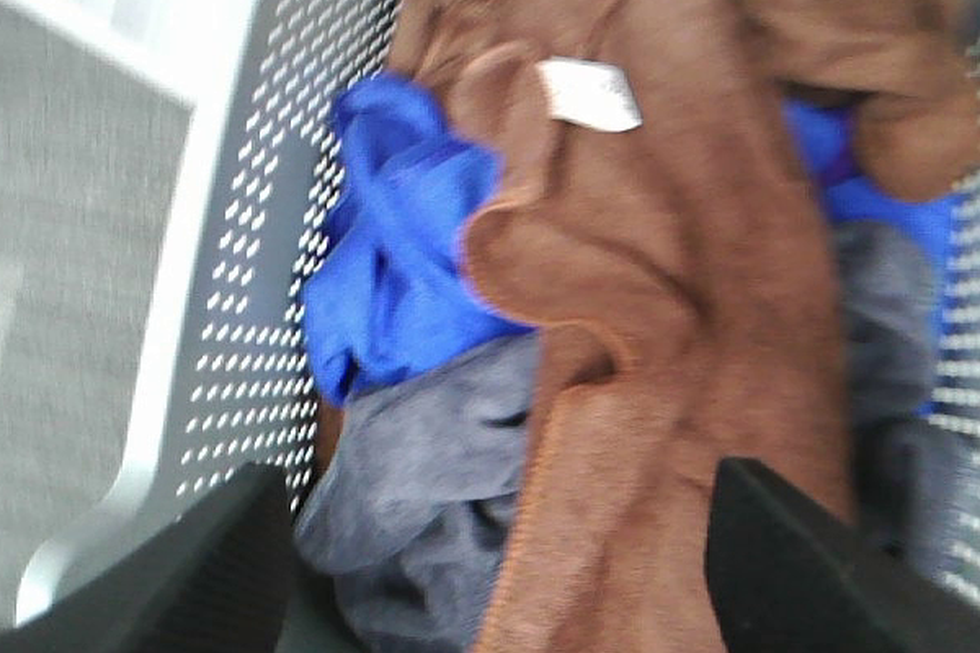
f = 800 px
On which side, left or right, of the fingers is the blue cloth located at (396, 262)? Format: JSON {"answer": "left"}
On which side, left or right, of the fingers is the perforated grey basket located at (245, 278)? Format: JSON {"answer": "left"}
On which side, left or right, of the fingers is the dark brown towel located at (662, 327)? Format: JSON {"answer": "right"}
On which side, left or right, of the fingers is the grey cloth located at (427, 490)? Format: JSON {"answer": "left"}
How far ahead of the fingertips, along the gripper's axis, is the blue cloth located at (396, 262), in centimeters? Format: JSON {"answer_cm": 19.5}
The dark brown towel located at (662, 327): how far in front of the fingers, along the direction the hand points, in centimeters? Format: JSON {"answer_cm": 13.6}
